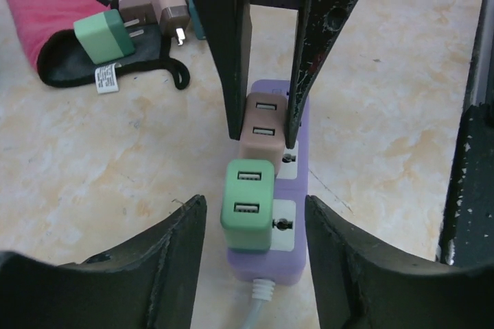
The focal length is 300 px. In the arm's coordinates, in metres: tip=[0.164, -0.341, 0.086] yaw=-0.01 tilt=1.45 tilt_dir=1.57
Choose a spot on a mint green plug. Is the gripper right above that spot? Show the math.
Mint green plug: pixel (248, 190)
Spot straight below the gripper: (254, 202)
Gap right in the image ~ -0.003 m
Gap up in the image ~ 0.005 m
Image right, in the arm's axes = (cos(yaw), sin(yaw)) = (cos(-0.01), sin(-0.01)) = (1.000, -0.010)
Image up, in the arm's axes = (-sin(yaw), cos(yaw)) = (0.010, 1.000)
Move = gap right * image right + gap up * image up = -0.003 * (1.000, -0.010) + 0.005 * (0.010, 1.000) = (-0.003, 0.005) m
New position = tip + move = (0.164, -0.341) + (-0.003, 0.005) = (0.161, -0.336) m
Distance to move = sqrt((-0.003)**2 + 0.005**2) = 0.006 m
Lined up (within 0.02 m)? 0.006 < 0.02, so yes
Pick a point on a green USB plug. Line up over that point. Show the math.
Green USB plug: pixel (103, 35)
Spot straight below the gripper: (254, 202)
Gap right in the image ~ -0.154 m
Gap up in the image ~ 0.199 m
Image right, in the arm's axes = (cos(yaw), sin(yaw)) = (cos(-0.01), sin(-0.01)) = (1.000, -0.010)
Image up, in the arm's axes = (-sin(yaw), cos(yaw)) = (0.010, 1.000)
Move = gap right * image right + gap up * image up = -0.154 * (1.000, -0.010) + 0.199 * (0.010, 1.000) = (-0.152, 0.201) m
New position = tip + move = (0.164, -0.341) + (-0.152, 0.201) = (0.012, -0.140) m
Distance to move = sqrt((-0.152)**2 + 0.201**2) = 0.252 m
Lined up to begin with (within 0.02 m)? 0.252 >= 0.02, so no
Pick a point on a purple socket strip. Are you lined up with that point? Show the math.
Purple socket strip: pixel (276, 265)
Spot straight below the gripper: (254, 202)
Gap right in the image ~ 0.009 m
Gap up in the image ~ -0.020 m
Image right, in the arm's axes = (cos(yaw), sin(yaw)) = (cos(-0.01), sin(-0.01)) = (1.000, -0.010)
Image up, in the arm's axes = (-sin(yaw), cos(yaw)) = (0.010, 1.000)
Move = gap right * image right + gap up * image up = 0.009 * (1.000, -0.010) + (-0.020) * (0.010, 1.000) = (0.009, -0.020) m
New position = tip + move = (0.164, -0.341) + (0.009, -0.020) = (0.173, -0.361) m
Distance to move = sqrt(0.009**2 + (-0.020)**2) = 0.022 m
Lined up (within 0.02 m)? 0.022 >= 0.02, so no
